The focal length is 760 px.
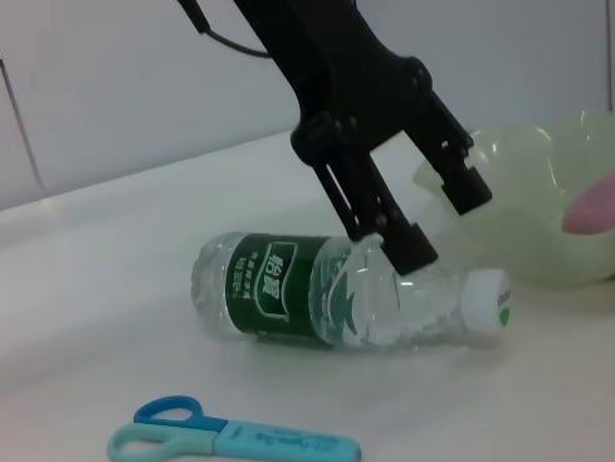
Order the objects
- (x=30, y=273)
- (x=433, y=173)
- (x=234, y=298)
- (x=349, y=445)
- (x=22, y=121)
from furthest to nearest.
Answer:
(x=22, y=121), (x=30, y=273), (x=433, y=173), (x=234, y=298), (x=349, y=445)

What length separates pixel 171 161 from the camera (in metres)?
0.887

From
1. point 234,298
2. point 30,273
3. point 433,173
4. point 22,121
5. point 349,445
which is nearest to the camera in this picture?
point 349,445

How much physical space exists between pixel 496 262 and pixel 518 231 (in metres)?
0.070

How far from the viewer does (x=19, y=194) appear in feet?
2.715

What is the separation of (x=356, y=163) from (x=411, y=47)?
21.74 inches

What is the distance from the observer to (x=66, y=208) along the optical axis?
2.537 ft

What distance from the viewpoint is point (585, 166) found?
1.834 ft

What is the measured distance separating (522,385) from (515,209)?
100mm

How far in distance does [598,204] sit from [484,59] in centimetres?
32.0

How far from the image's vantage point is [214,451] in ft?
1.172

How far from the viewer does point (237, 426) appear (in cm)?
36.4

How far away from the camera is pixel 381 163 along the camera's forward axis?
747mm

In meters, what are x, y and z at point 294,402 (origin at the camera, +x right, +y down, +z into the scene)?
(-0.006, 0.086, 0.388)

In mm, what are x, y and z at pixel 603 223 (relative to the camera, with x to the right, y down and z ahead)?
(170, -4, 436)

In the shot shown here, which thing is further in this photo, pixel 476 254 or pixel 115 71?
pixel 115 71

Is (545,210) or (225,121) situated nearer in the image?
(545,210)

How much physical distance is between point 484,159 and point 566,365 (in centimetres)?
21.9

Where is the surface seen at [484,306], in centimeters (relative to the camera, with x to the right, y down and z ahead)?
(8.9, 3.8, 38.3)

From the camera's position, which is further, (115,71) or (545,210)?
(115,71)

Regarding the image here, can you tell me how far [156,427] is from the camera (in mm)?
377

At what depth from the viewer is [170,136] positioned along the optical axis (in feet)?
2.876

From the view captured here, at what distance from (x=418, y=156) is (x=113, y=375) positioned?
0.403m
